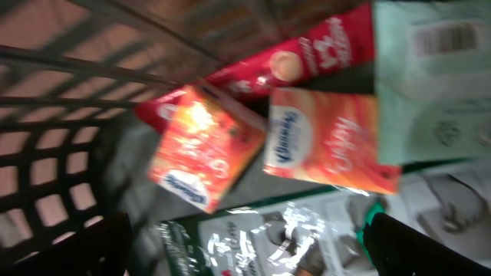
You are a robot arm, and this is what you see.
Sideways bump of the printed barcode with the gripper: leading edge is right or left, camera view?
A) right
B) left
A

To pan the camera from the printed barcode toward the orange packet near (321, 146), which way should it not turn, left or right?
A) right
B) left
A

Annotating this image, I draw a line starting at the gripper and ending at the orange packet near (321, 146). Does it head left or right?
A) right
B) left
A

